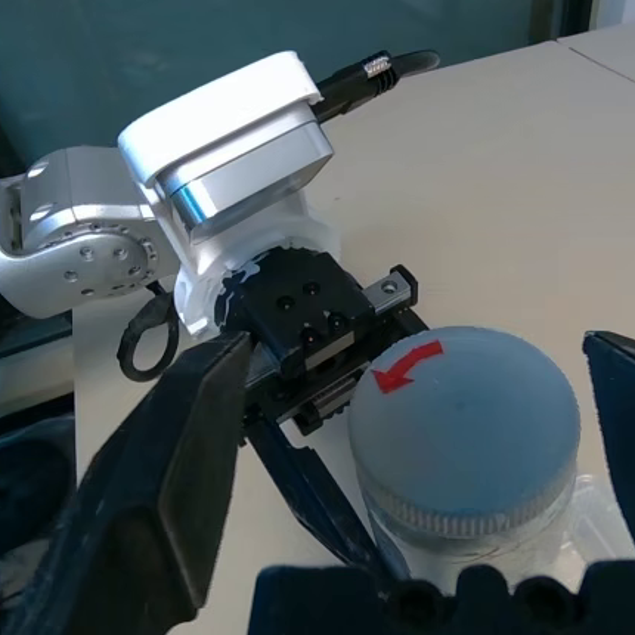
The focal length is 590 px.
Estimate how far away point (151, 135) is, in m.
0.163
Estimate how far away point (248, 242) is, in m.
0.211
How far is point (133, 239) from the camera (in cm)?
25.1
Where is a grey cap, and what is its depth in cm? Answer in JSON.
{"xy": [492, 465], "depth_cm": 12.4}
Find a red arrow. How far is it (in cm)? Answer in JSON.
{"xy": [390, 378], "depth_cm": 14.4}
